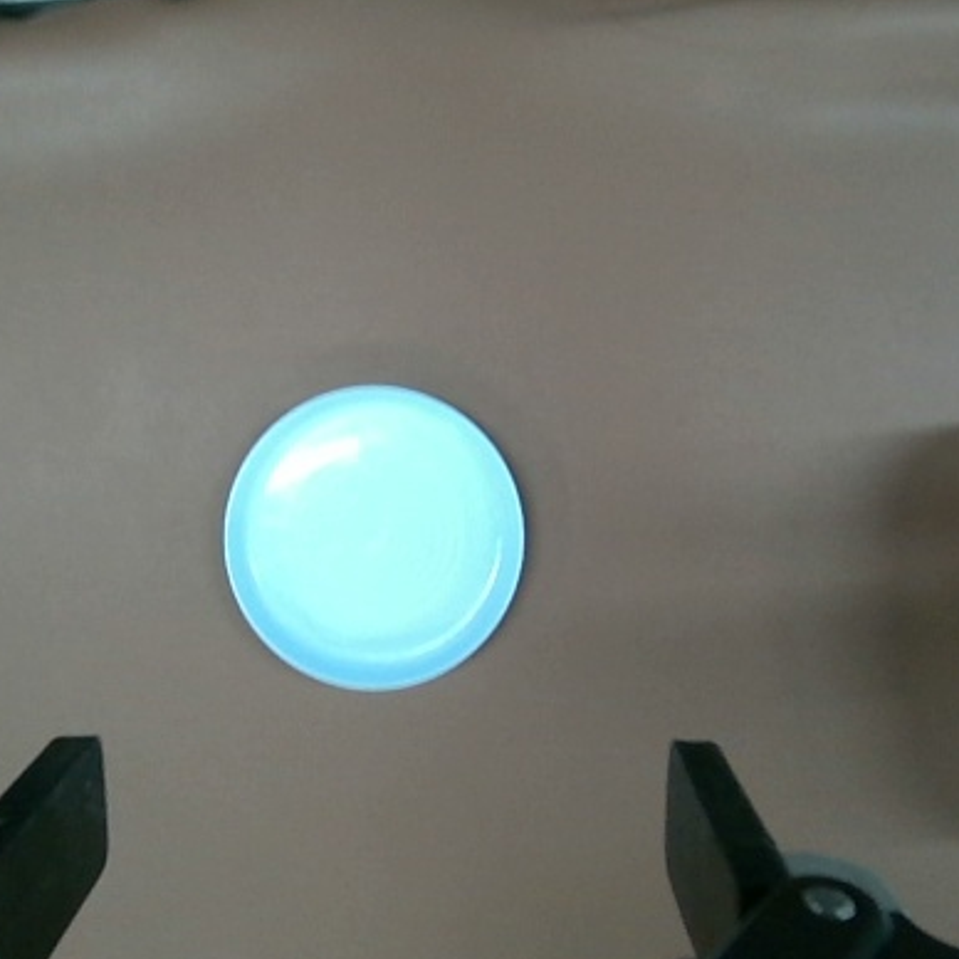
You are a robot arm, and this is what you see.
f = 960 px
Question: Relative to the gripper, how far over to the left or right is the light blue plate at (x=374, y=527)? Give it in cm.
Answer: left by 3.5 cm

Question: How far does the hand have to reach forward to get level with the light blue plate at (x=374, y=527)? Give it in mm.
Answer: 438 mm

